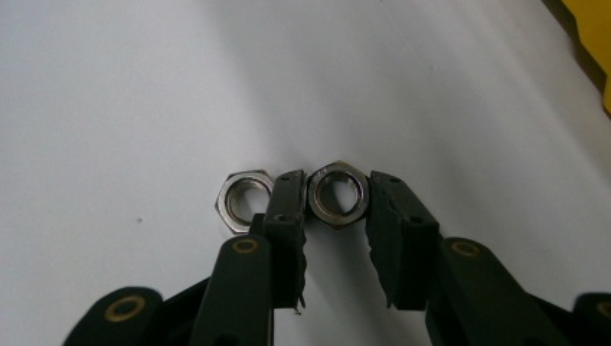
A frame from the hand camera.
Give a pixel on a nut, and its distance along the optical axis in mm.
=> <339, 195>, 98 mm
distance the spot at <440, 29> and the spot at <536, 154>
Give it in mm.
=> 62 mm
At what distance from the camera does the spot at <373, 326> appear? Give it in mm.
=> 103 mm
